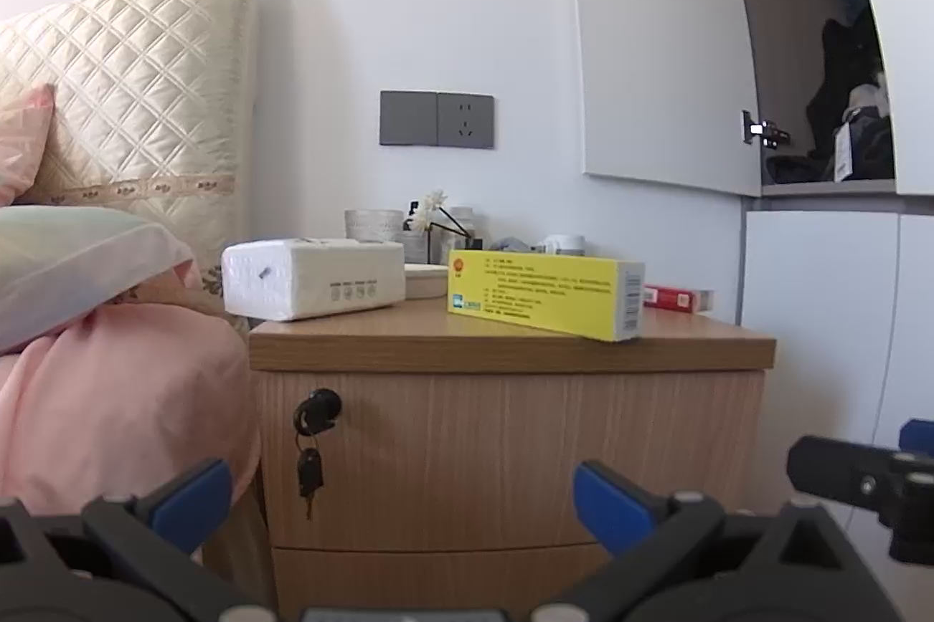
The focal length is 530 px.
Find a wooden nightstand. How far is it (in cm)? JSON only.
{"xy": [462, 434], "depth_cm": 36.8}
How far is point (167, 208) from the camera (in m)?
0.617
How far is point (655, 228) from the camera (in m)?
0.805
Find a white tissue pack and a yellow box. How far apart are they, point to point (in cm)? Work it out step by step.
White tissue pack: pixel (270, 279), depth ≈ 38.7 cm
Yellow box: pixel (593, 299), depth ≈ 33.4 cm
Offset across the image ≈ 22.5 cm
Depth offset = 38.7 − 33.4 = 5.3 cm
Total distance = √(offset across the image² + depth offset²) = √(22.5² + 5.3²) = 23.1 cm
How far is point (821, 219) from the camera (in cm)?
59.7
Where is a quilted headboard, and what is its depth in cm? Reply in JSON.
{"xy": [151, 66], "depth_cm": 58.8}
